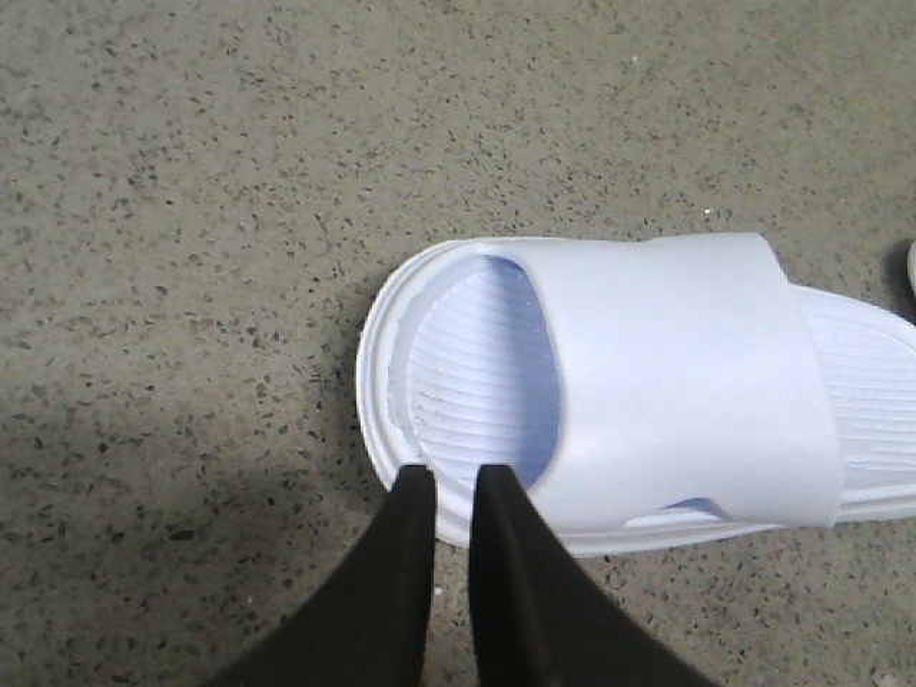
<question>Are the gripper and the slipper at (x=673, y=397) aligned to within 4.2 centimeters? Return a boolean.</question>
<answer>False</answer>
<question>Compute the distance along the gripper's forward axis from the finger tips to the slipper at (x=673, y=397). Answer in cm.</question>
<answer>Roughly 6.7 centimeters</answer>
